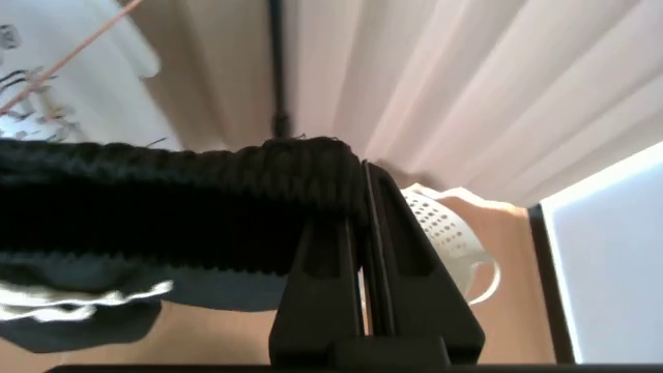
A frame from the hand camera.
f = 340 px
Compute the depth of the point at x=40, y=33 in camera coordinates. (Unit: millimeters) 507 mm.
Compute the depth of the point at x=605, y=201 in camera coordinates. (Unit: millimeters) 1112 mm.
Compute the depth of the point at x=560, y=309 in camera coordinates. (Unit: millimeters) 1224 mm.
Compute the depth of the point at x=50, y=106 in camera coordinates. (Unit: millimeters) 579 mm.
Compute the depth of the point at x=451, y=23 in camera coordinates. (Unit: millimeters) 655 mm.
Compute the depth of the point at x=490, y=261 in camera coordinates. (Unit: millimeters) 963 mm.
Depth estimate for the point at x=526, y=211, please. (Unit: millimeters) 1490 mm.
